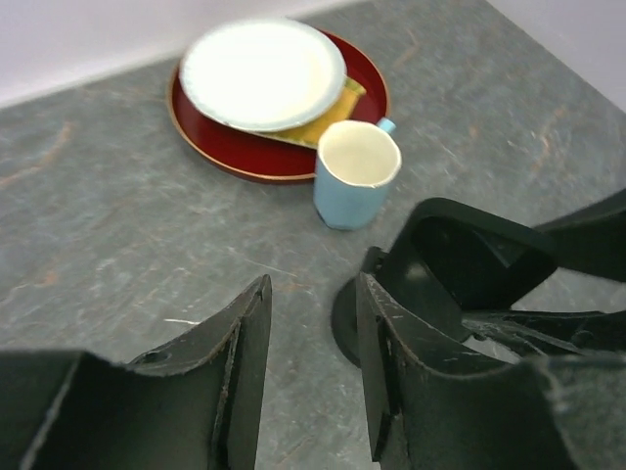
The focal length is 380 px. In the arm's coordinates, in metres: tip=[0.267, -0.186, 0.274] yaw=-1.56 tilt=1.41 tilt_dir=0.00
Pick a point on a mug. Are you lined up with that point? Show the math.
Mug: pixel (359, 157)
Spot straight below the gripper: (294, 390)
Offset right in the picture ≈ 0.055 m
Offset up in the picture ≈ 0.202 m
Picture right, in the arm's axes = (cos(yaw), sin(yaw)) = (cos(-1.56), sin(-1.56)) = (0.011, -1.000)
Picture up, in the arm's axes = (-sin(yaw), cos(yaw)) = (1.000, 0.011)
Move = offset right · picture right + offset up · picture up = 0.055 · (0.011, -1.000) + 0.202 · (1.000, 0.011) = (0.203, -0.053) m
Goal = tip + move = (0.267, -0.186) + (0.203, -0.053) = (0.470, -0.239) m
Length of the move = √(0.203² + (-0.053)²) = 0.210 m
Lined up (within 0.02 m)? 0.210 ≥ 0.02, so no
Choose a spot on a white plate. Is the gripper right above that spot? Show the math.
White plate: pixel (259, 75)
Spot straight below the gripper: (294, 390)
Offset right in the picture ≈ -0.062 m
Offset up in the picture ≈ 0.392 m
Picture right, in the arm's axes = (cos(yaw), sin(yaw)) = (cos(-1.56), sin(-1.56)) = (0.011, -1.000)
Picture up, in the arm's axes = (-sin(yaw), cos(yaw)) = (1.000, 0.011)
Move = offset right · picture right + offset up · picture up = -0.062 · (0.011, -1.000) + 0.392 · (1.000, 0.011) = (0.391, 0.066) m
Goal = tip + move = (0.267, -0.186) + (0.391, 0.066) = (0.658, -0.120) m
Length of the move = √(0.391² + 0.066²) = 0.397 m
Lined up (within 0.02 m)? 0.397 ≥ 0.02, so no
